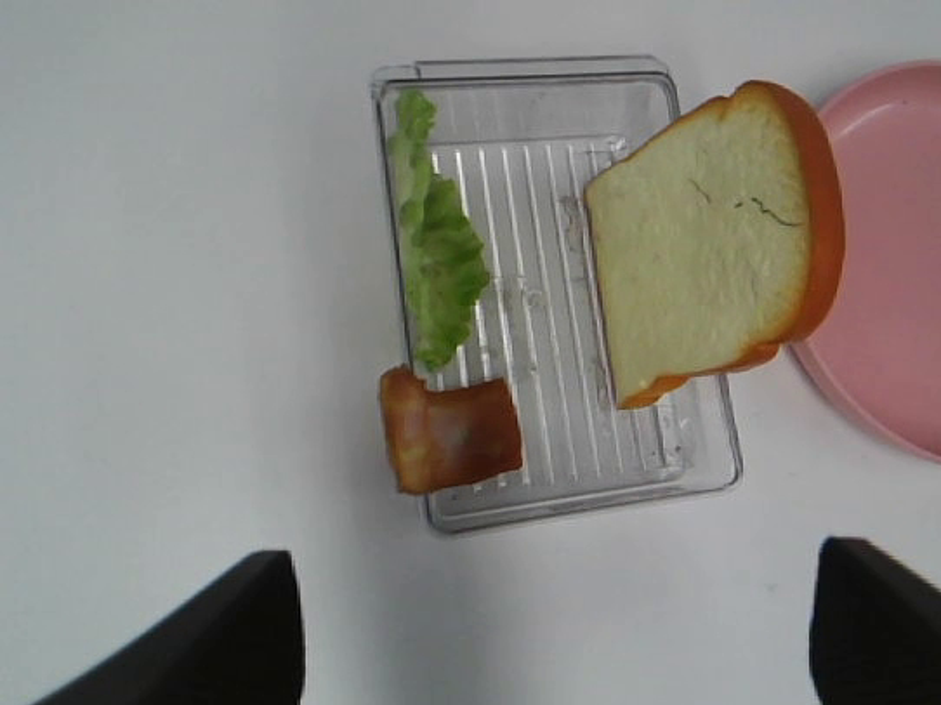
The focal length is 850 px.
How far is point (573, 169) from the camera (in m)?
0.421
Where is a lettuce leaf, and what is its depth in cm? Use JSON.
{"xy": [445, 273], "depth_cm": 38.9}
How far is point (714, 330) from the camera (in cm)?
33.1
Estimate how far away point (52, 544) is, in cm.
34.1
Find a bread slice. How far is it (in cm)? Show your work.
Position in the image: (719, 224)
Edges: (694, 109), (741, 367)
Size in pixels = √((741 − 694)² + (367 − 109)²) = 262 px
Actual size ≈ 10.3 cm
Depth = focal length × actual size ÷ size in pixels = 850 × 10.3 ÷ 262 = 33.4 cm
